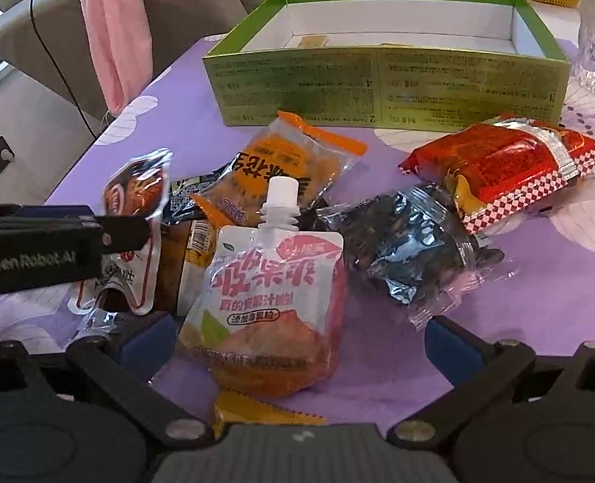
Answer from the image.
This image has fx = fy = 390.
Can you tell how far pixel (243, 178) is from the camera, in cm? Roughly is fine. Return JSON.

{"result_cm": 22}

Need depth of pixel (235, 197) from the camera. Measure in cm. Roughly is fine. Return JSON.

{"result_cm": 22}

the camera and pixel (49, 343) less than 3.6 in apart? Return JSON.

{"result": false}

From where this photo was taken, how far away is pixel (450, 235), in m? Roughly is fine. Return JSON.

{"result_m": 0.17}

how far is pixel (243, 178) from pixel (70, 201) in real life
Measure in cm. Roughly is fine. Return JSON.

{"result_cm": 19}

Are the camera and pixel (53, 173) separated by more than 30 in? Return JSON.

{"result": true}

